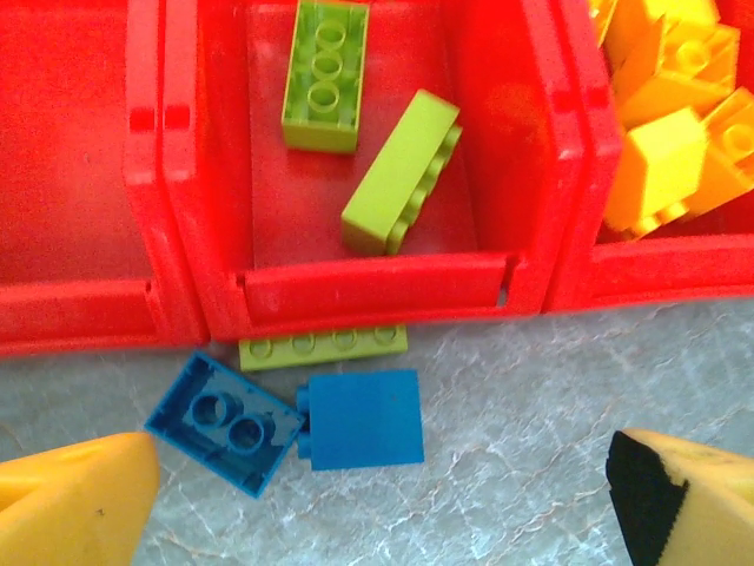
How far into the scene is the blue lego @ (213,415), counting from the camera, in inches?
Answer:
The blue lego @ (213,415) is at a depth of 6.9 in.
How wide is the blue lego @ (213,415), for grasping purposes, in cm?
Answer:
To grasp the blue lego @ (213,415), the gripper must open about 3.1 cm.
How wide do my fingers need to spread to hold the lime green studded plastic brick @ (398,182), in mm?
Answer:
The lime green studded plastic brick @ (398,182) measures 26 mm across.
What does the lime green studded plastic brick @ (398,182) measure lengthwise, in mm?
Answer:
The actual length of the lime green studded plastic brick @ (398,182) is close to 70 mm.
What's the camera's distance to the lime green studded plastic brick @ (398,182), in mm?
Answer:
In this image, the depth of the lime green studded plastic brick @ (398,182) is roughly 176 mm.
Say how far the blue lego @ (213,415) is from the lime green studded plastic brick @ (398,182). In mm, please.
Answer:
The straight-line distance between the blue lego @ (213,415) and the lime green studded plastic brick @ (398,182) is 113 mm.
